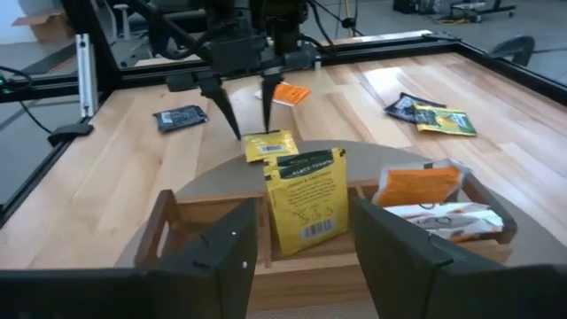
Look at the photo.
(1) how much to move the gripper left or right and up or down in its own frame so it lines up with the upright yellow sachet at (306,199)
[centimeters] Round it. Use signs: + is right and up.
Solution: (1, -5)
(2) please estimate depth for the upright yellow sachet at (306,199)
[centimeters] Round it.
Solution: 22
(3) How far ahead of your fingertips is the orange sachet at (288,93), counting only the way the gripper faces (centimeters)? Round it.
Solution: 40
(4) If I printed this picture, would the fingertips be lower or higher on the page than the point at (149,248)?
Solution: higher
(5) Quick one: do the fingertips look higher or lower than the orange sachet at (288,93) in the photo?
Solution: lower
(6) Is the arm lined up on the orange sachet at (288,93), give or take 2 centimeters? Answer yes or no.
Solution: yes
